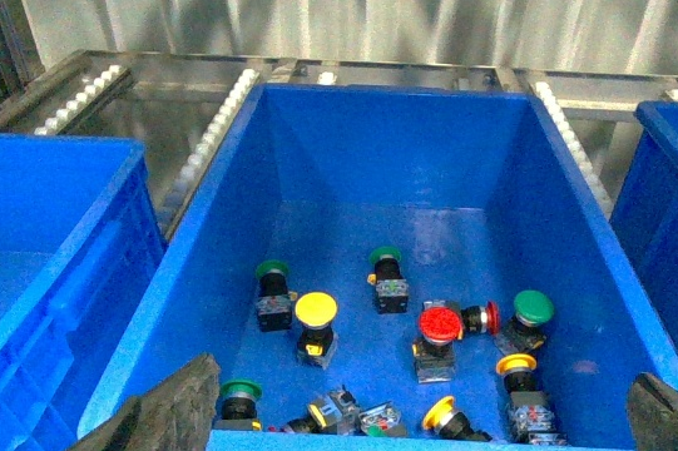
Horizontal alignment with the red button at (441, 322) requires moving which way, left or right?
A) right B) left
A) right
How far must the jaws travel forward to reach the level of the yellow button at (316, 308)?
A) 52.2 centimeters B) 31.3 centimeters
B) 31.3 centimeters
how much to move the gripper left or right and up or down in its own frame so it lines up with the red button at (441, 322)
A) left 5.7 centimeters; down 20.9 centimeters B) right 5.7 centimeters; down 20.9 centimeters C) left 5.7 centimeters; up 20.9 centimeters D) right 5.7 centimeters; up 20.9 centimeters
B) right 5.7 centimeters; down 20.9 centimeters
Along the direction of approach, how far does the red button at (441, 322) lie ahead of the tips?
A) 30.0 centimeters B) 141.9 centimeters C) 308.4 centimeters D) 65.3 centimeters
A) 30.0 centimeters
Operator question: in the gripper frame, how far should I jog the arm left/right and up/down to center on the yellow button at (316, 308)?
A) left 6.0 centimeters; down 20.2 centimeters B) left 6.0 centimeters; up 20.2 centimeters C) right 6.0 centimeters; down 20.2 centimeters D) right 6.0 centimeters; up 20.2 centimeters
A) left 6.0 centimeters; down 20.2 centimeters
